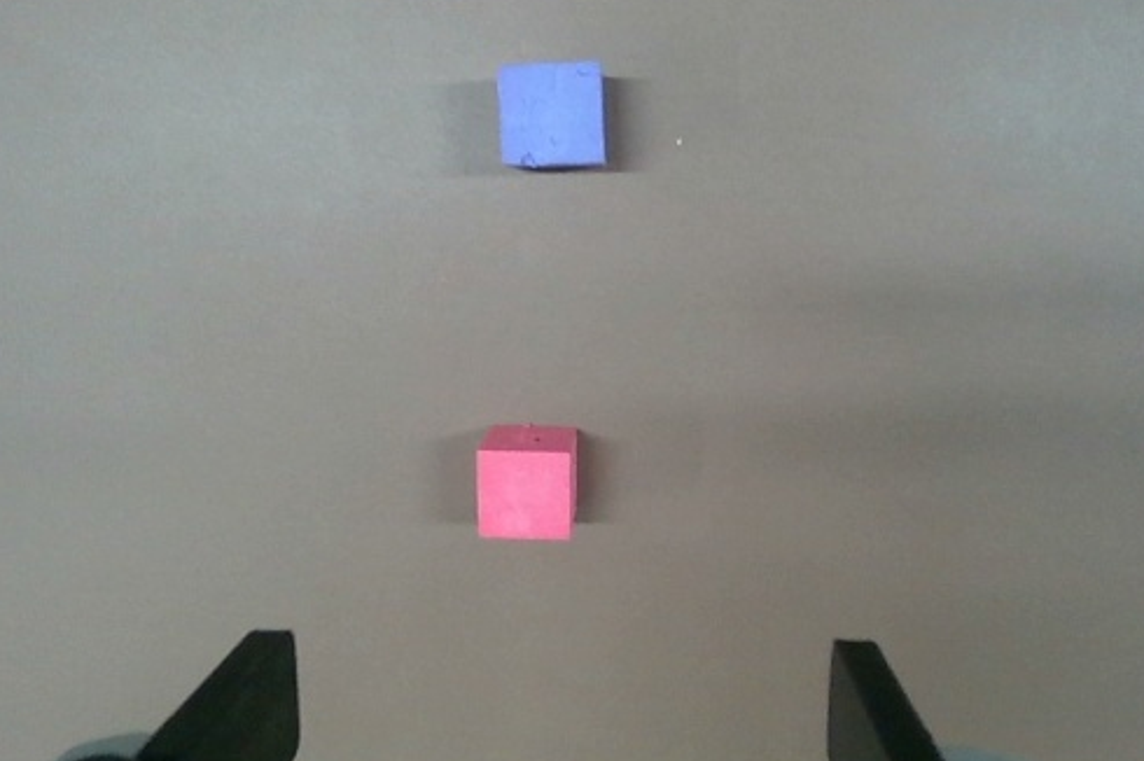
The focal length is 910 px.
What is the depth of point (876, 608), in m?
0.656
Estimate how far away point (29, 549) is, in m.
0.656
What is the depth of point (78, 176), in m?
0.610
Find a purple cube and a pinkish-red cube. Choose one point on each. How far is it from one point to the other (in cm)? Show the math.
Purple cube: at (549, 99), depth ≈ 54.0 cm
Pinkish-red cube: at (528, 461), depth ≈ 57.9 cm
Difference in the image plane ≈ 22.1 cm
Depth difference = 57.9 - 54.0 = 3.9 cm
Straight-line distance = √(difference in the image plane² + depth difference²) = √(22.1² + 3.9²) = 22.4 cm
